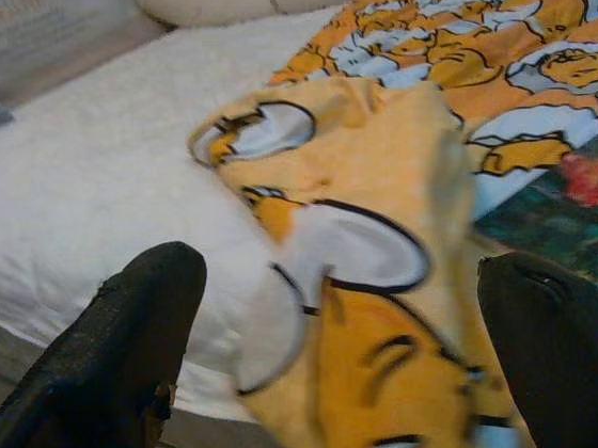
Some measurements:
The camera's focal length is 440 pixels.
Of pixel (37, 133) and the white bed seen at (91, 203), which is a longer way from the camera?
Options: pixel (37, 133) | the white bed seen at (91, 203)
pixel (37, 133)
From this vantage point, how far off is the book seen at (582, 214)?
Options: 36.8 centimetres | 18.4 centimetres | 9.2 centimetres | 4.6 centimetres
36.8 centimetres
What's the z-distance of the yellow blanket seen at (380, 331) from the camera?
Options: 27.8 centimetres | 13.0 centimetres
27.8 centimetres
20 centimetres: is pixel (573, 131) farther than that from the camera?
Options: No | Yes
Yes
